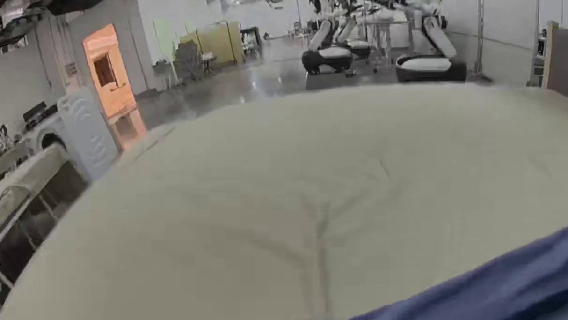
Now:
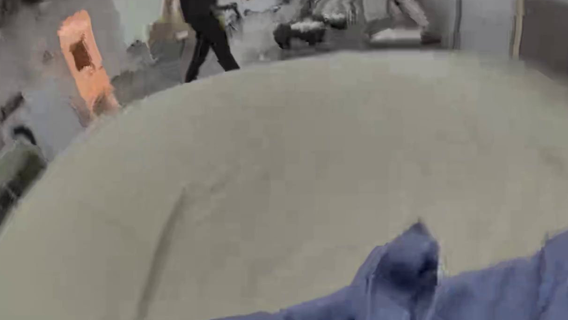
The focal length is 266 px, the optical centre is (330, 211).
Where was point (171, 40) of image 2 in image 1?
[195, 61]
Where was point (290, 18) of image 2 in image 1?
[318, 45]
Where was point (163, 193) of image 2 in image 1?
[286, 208]
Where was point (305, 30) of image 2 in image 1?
[333, 57]
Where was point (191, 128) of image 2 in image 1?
[281, 148]
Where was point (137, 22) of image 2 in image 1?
[161, 41]
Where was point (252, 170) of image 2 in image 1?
[374, 191]
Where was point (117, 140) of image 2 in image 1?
[189, 154]
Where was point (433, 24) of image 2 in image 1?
[459, 53]
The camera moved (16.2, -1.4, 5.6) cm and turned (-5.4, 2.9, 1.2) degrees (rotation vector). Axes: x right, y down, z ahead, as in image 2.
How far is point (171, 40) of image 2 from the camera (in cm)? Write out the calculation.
In image 1: (195, 61)
Lens distortion: too large to triangulate
Depth by eye ≈ 465.9 cm
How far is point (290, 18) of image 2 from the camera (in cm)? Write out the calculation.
In image 1: (318, 45)
Lens distortion: too large to triangulate
Depth by eye ≈ 302.7 cm
